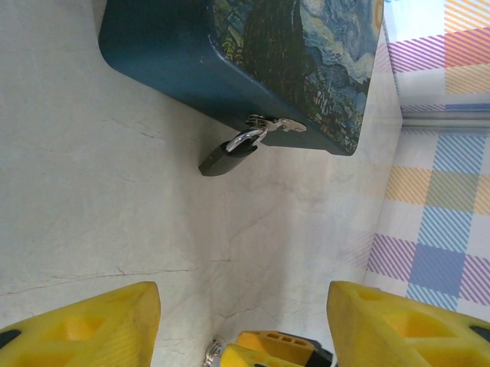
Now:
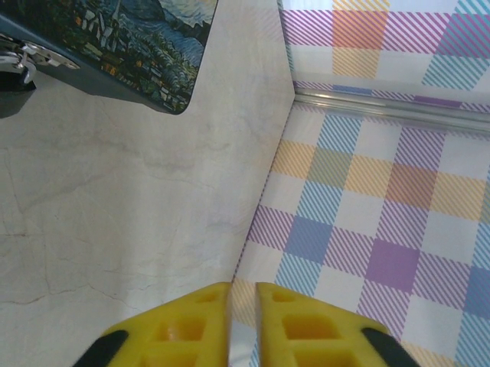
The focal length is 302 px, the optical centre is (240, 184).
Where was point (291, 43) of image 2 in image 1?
[397, 71]
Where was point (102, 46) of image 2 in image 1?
[322, 112]
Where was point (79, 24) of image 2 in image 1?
[314, 101]
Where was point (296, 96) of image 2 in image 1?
[404, 121]
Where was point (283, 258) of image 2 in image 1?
[409, 290]
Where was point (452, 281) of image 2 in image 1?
out of view
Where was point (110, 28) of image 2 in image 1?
[326, 99]
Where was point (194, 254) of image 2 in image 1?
[328, 282]
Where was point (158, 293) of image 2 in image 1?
[303, 318]
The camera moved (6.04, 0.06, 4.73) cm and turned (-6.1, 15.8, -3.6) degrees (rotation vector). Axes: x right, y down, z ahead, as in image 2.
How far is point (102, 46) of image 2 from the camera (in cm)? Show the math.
Match in image 1: (322, 112)
Lens distortion: small
Corrected for the turn = (322, 112) rotated by (6.1, -15.8, 3.6) degrees = (243, 83)
Parallax in x = 243 - 102 = 141 px
Pixels from centre = 243 - 240 = 3 px
Depth = (focal length * move right - pixels from centre * move ahead) / parallax = (302 * 6.04 - 3 * 4.73) / 141 = (1824.08 - 14.19) / 141 = 1809.89 / 141 = 12.8 cm
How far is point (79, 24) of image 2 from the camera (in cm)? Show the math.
Match in image 1: (314, 101)
Lens distortion: small
Corrected for the turn = (314, 101) rotated by (6.1, -15.8, 3.6) degrees = (236, 71)
Parallax in x = 236 - 79 = 157 px
Pixels from centre = 236 - 240 = -4 px
Depth = (focal length * move right - pixels from centre * move ahead) / parallax = (302 * 6.04 - (-4) * 4.73) / 157 = (1824.08 - (-18.92)) / 157 = 1843 / 157 = 11.7 cm
